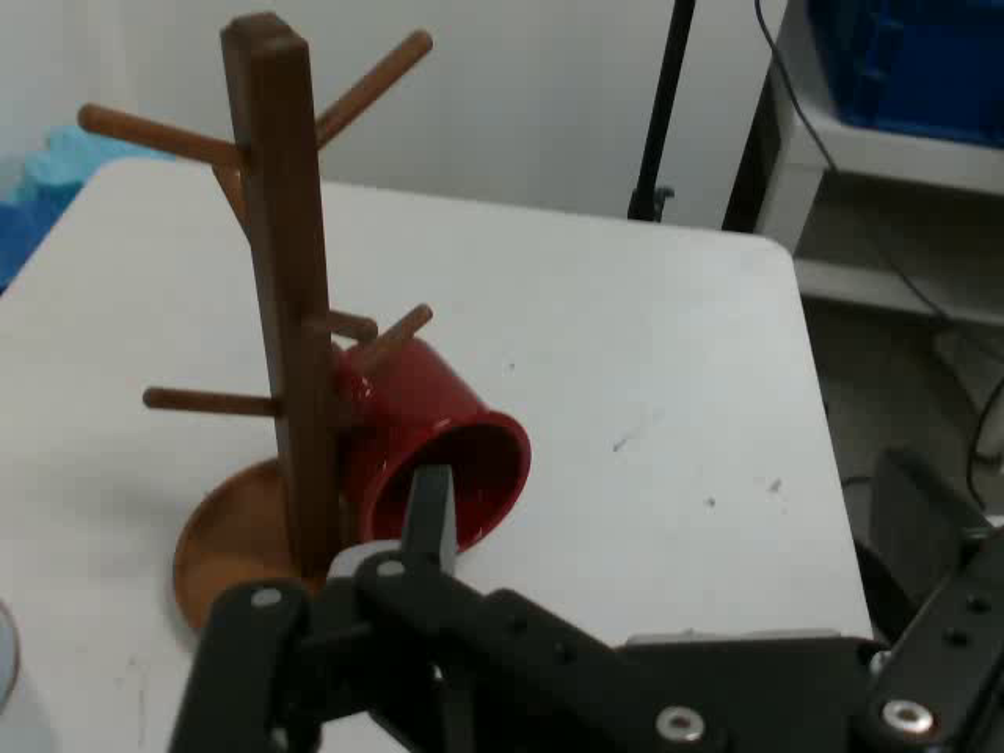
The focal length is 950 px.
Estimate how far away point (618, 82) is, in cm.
115.3
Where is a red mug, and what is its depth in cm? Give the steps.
Location: (419, 414)
Edges: (341, 450), (527, 437)
Span in pixels = √((527 − 341)² + (450 − 437)²) = 186 px
Physical span ≈ 9.4 cm
Depth = focal length × physical span ÷ span in pixels = 950 × 9.4 ÷ 186 = 48.0 cm
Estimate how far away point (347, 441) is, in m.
0.464
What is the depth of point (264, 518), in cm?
53.8
